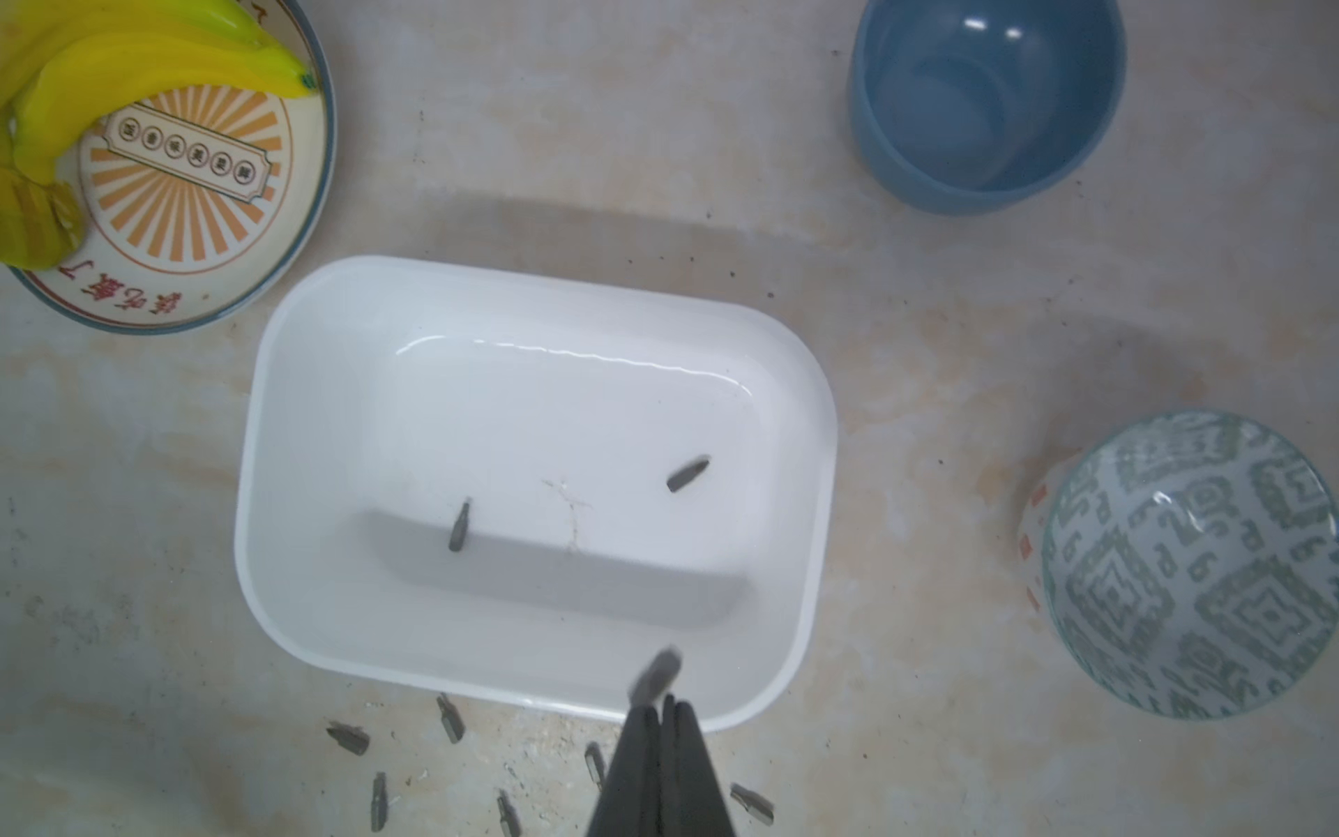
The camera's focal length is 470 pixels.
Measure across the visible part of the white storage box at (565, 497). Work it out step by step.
Actual size ≈ 23.6 cm
Edge pixels: (243, 452), (827, 535)
Apparent size = √((827 - 243)² + (535 - 452)²) = 590 px
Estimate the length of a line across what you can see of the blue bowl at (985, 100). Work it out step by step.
Actual size ≈ 11.5 cm
Edge pixels: (848, 107), (1116, 107)
Apparent size = 1116 - 848 = 268 px
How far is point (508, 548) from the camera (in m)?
0.26
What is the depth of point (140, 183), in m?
0.26
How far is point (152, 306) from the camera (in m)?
0.25
